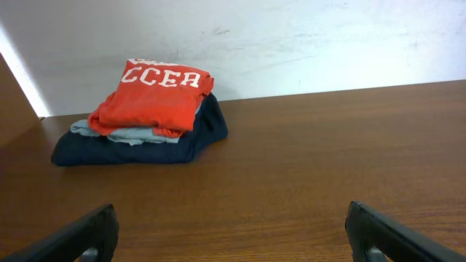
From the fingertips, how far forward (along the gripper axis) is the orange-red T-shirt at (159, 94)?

32.6 centimeters or so.

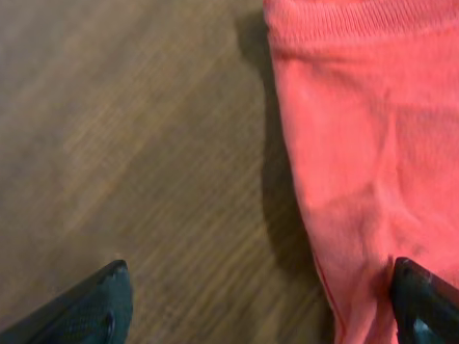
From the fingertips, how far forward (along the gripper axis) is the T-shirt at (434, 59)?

4.9 centimeters or so.

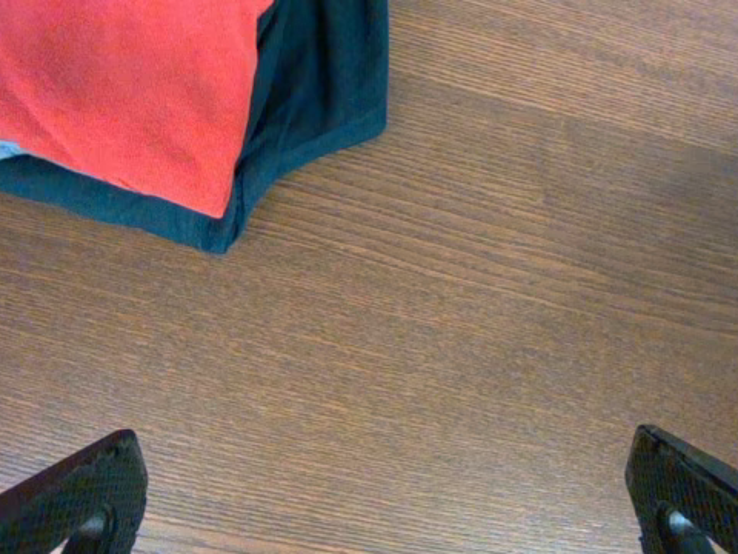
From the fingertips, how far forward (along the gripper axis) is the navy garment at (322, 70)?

20.2 centimeters or so.

